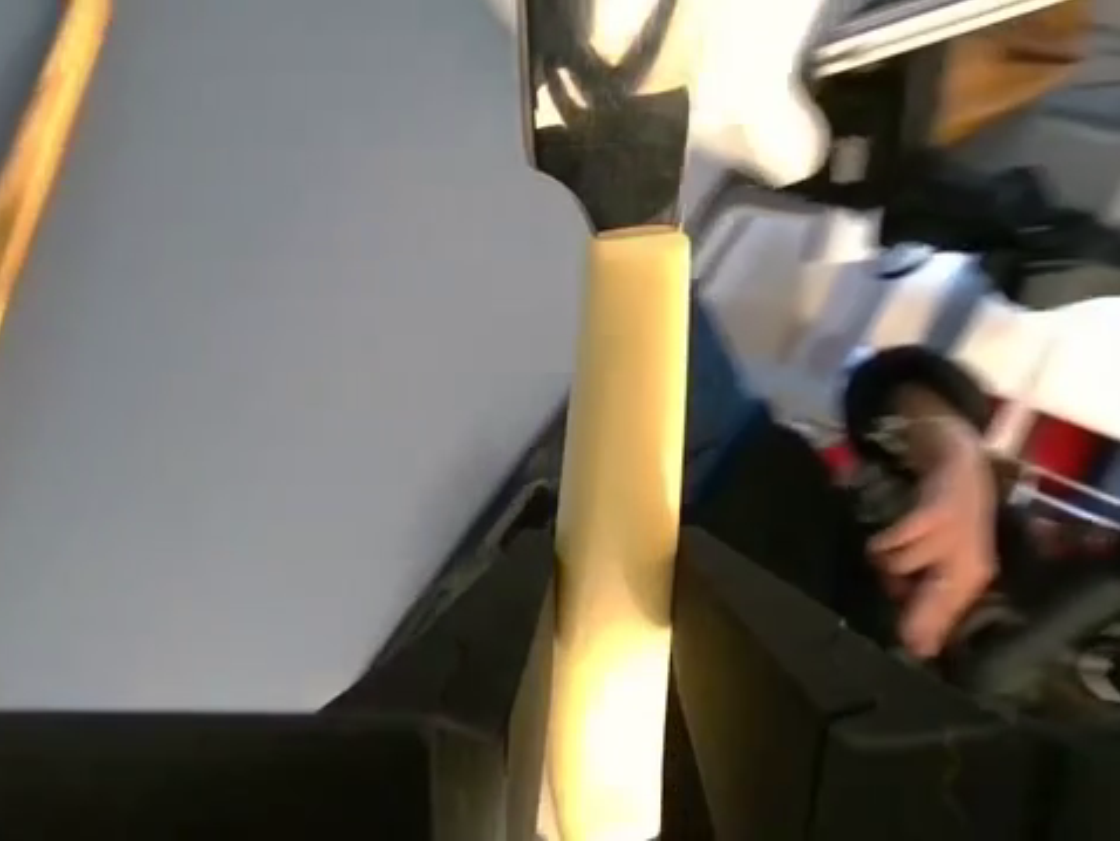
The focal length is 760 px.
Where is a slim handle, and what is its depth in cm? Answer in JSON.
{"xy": [626, 415], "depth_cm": 9.0}
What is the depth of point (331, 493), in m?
0.260
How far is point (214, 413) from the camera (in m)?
0.208
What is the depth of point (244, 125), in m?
0.179
